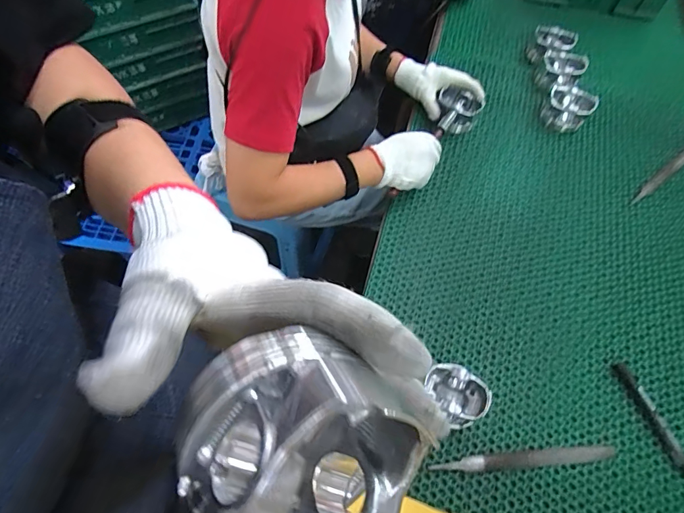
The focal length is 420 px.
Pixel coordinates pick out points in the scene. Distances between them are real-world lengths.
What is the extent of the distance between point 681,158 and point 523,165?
298mm

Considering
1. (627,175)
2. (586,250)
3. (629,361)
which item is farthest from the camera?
(627,175)

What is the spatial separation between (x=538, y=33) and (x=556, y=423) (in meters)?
0.758

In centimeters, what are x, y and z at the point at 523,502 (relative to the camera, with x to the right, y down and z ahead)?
(22.1, 30.0, 51.4)

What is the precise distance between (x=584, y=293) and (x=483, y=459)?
0.296 m

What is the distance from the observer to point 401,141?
659mm

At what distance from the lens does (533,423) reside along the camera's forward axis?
1.828ft

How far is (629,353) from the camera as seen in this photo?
60.7cm

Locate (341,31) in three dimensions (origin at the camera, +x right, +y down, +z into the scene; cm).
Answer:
(-0.2, -32.1, 60.0)

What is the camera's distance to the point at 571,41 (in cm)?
85.1

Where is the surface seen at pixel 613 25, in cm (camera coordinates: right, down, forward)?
(61.5, -52.2, 97.3)

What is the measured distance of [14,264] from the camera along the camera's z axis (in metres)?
0.170

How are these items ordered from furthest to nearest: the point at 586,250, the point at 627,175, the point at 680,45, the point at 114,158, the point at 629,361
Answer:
the point at 680,45
the point at 627,175
the point at 586,250
the point at 629,361
the point at 114,158

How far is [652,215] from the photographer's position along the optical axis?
715 millimetres

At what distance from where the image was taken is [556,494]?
0.520 meters

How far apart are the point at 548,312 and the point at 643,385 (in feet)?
0.491

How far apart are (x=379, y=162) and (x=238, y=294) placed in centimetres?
50.7

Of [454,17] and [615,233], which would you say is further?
[454,17]

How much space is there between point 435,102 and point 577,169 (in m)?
0.282

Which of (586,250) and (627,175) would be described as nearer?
(586,250)

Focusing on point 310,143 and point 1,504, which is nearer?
point 1,504

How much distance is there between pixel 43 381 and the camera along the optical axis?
0.599ft

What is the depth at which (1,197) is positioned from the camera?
17.2cm
